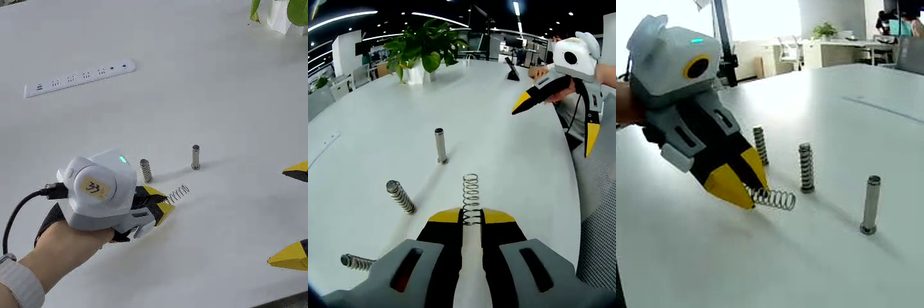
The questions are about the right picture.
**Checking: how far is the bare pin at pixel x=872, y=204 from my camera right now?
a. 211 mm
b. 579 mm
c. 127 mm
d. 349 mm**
a

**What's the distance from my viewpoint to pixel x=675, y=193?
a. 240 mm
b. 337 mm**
b

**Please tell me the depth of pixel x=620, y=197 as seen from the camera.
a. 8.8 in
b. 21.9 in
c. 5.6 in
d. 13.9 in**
d

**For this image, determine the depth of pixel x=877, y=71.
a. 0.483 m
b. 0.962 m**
b

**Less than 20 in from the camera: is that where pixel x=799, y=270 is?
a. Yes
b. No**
a

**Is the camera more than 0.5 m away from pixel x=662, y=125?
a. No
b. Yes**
a

